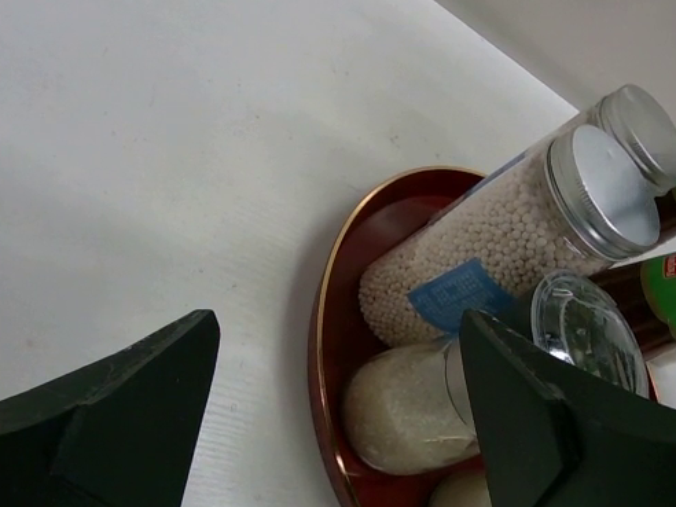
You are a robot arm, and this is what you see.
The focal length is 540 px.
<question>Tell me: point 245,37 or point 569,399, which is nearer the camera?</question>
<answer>Point 569,399.</answer>
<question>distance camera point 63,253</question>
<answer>0.237 m.</answer>
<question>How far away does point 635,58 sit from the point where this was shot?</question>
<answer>0.577 m.</answer>
